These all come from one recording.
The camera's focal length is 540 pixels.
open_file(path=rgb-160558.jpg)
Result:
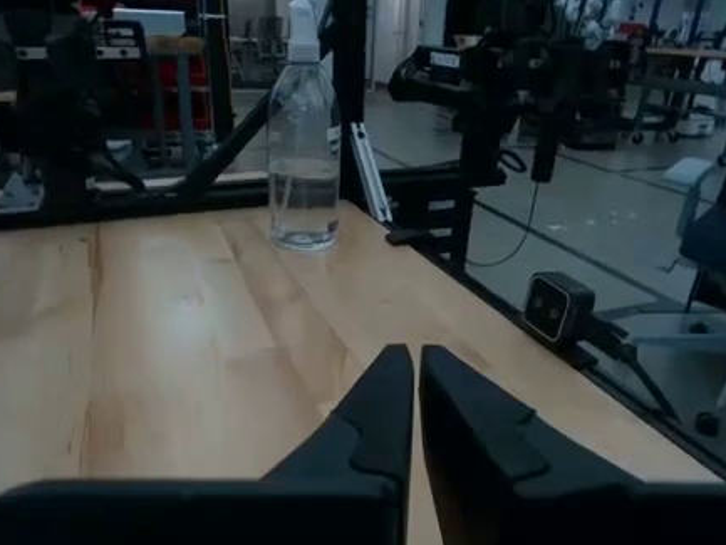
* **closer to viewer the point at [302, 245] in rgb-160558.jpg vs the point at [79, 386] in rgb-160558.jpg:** the point at [79, 386] in rgb-160558.jpg
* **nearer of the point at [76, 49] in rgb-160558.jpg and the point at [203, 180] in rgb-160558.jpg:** the point at [76, 49] in rgb-160558.jpg
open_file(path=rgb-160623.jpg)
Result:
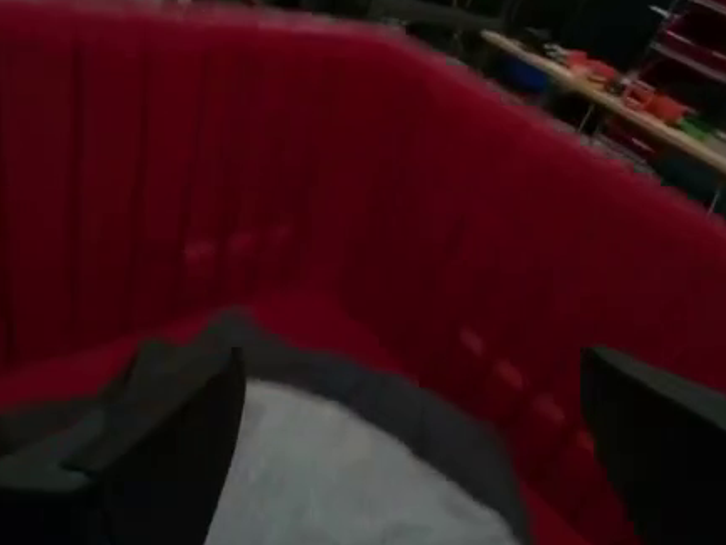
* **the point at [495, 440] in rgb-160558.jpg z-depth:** 0.067 m
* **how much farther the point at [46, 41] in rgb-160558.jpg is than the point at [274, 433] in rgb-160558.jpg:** 0.113 m
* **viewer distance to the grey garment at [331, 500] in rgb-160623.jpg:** 0.197 m
